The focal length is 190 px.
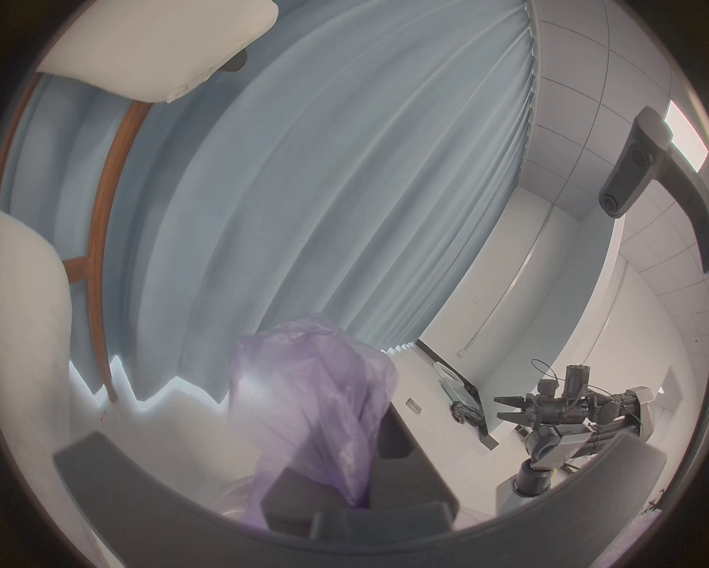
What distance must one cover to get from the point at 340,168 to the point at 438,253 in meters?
0.893

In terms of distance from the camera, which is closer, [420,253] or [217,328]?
[217,328]

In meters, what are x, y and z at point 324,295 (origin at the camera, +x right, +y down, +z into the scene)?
(-0.082, 0.030, 0.512)

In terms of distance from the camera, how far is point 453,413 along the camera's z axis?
1222mm

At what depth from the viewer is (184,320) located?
339 millimetres

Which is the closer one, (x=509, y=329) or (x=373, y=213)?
(x=373, y=213)

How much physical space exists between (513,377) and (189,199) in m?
2.323

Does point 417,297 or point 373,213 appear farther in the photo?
point 417,297

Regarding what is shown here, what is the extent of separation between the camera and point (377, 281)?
0.673 metres

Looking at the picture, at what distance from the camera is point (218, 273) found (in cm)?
34.0

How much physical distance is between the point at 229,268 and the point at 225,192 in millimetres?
150

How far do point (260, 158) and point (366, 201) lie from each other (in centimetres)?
26.8

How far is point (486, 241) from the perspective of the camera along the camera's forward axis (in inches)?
86.21

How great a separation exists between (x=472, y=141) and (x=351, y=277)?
71.1 centimetres

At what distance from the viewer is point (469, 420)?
1228mm

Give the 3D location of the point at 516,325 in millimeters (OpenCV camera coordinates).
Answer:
(2014, 505, 1912)

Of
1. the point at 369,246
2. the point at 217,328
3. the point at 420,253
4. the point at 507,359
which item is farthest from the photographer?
the point at 507,359

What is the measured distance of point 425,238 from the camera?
2.634 ft

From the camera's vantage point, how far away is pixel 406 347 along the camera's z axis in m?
2.067

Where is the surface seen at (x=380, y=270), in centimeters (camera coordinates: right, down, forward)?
(8.9, -4.9, 66.2)

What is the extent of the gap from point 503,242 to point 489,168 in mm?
1637

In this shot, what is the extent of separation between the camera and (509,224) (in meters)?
2.062

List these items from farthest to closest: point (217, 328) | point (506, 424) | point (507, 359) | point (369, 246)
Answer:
point (507, 359), point (506, 424), point (369, 246), point (217, 328)
